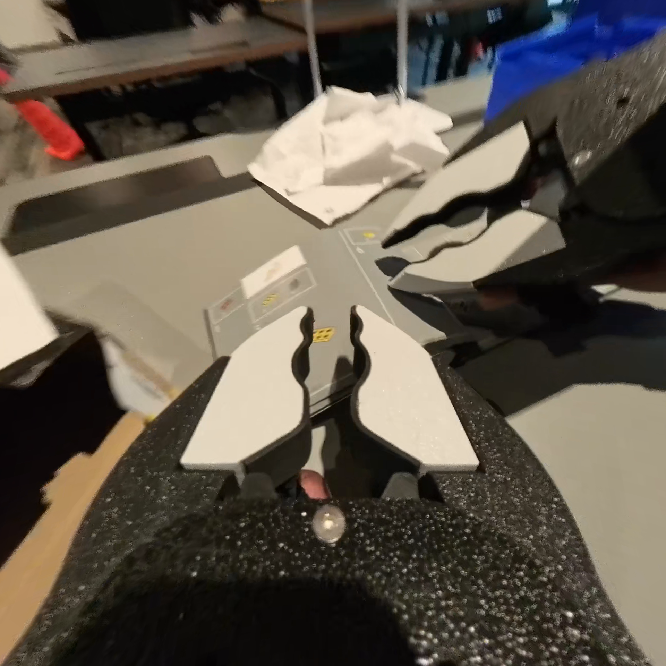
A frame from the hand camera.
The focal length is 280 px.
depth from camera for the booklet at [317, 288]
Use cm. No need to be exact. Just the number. 19
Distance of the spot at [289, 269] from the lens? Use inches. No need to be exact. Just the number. 8
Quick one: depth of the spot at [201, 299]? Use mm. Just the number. 249
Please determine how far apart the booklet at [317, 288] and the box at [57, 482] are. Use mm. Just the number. 196
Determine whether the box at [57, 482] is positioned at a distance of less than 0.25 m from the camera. yes
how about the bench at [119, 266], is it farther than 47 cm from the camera no
